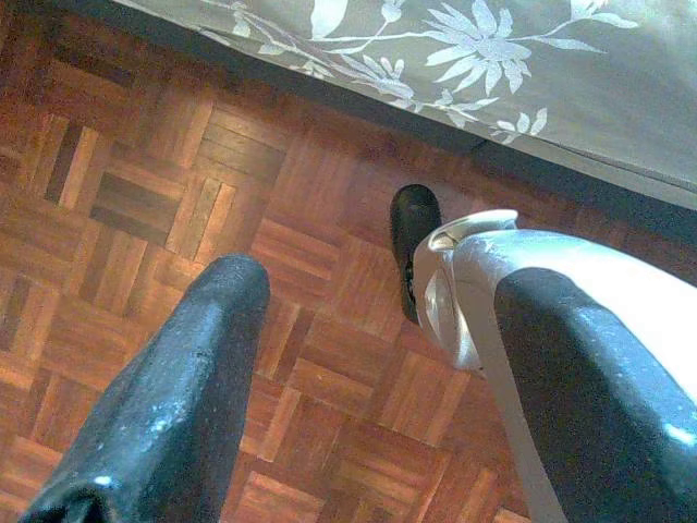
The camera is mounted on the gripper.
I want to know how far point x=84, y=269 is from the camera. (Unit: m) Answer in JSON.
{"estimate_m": 0.690}
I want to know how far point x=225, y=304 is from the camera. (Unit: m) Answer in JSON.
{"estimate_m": 0.076}
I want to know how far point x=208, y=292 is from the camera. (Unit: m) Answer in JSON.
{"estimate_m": 0.079}
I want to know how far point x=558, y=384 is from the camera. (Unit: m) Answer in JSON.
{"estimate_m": 0.076}
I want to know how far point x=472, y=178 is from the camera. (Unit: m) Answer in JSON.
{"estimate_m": 0.635}
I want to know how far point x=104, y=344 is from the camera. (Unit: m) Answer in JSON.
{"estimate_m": 0.707}
